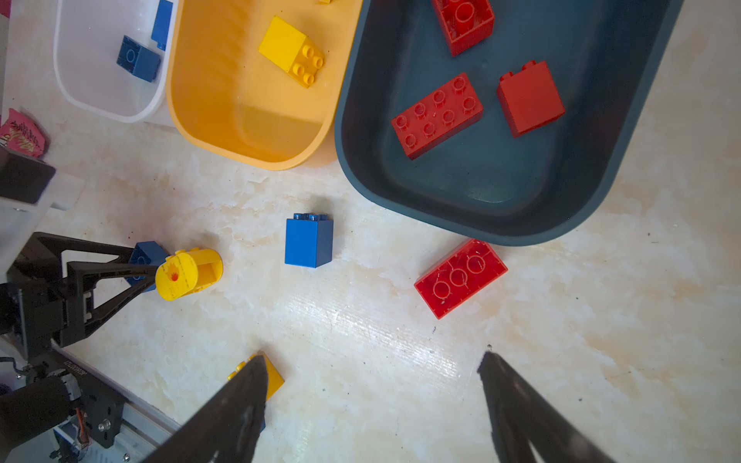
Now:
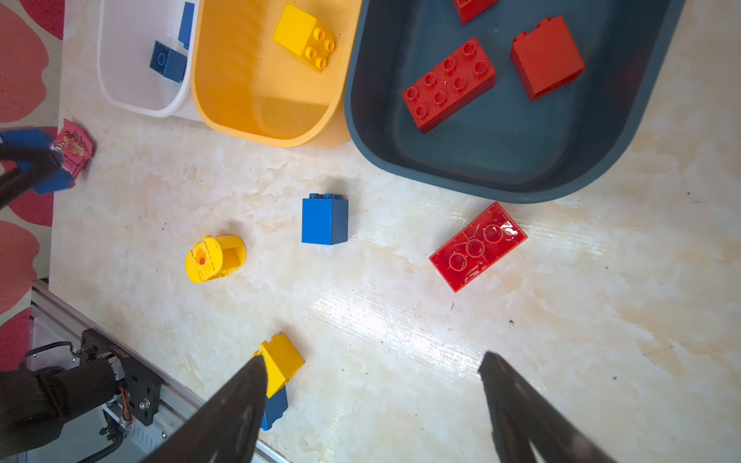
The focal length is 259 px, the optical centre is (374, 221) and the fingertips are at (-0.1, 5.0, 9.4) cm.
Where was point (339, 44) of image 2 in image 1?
[328, 62]
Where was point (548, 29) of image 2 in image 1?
[532, 72]
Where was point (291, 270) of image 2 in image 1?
[271, 288]
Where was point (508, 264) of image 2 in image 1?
[488, 291]
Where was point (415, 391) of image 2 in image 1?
[395, 411]
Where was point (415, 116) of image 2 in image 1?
[404, 144]
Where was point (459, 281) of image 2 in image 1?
[442, 308]
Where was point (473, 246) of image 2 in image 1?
[456, 276]
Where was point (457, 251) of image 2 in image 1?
[441, 279]
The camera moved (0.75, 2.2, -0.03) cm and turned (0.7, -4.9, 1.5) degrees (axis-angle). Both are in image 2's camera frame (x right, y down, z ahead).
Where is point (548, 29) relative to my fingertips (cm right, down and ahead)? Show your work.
Same point in image 1: (532, 72)
Lens distortion: small
Corrected for the turn = (532, 72) rotated by (-0.7, 4.9, -1.5) degrees = (559, 63)
Disparity in y = 63 - 29 = 34 px
Pixels from centre = 63 - 221 = -158 px
Depth = (focal length × move down - pixels from centre × move ahead) / disparity = (259 × 2.2 - (-158) × (-0.03)) / 34 = (569.8 - 4.74) / 34 = 565.06 / 34 = 16.6 cm
Right of the camera ≈ 11.1 cm
Down from the camera ≈ -11.6 cm
Offset = (right, down, depth) - fingertips = (11.1, -11.6, 16.6) - (-0.1, 5.0, 9.4) = (11.2, -16.6, 7.2) cm
Between the fingers? no
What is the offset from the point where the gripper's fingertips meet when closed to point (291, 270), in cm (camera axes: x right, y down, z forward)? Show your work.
Same point in image 1: (271, 288)
Lens distortion: small, but non-square pixels can throw off triangulation
Depth by eye ≈ 28.3 cm
Right of the camera ≈ -9.1 cm
Down from the camera ≈ 5.0 cm
Offset = (right, down, depth) - fingertips = (-9.1, 5.0, 28.3) - (-0.1, 5.0, 9.4) = (-9.0, 0.0, 18.9) cm
Between the fingers? no
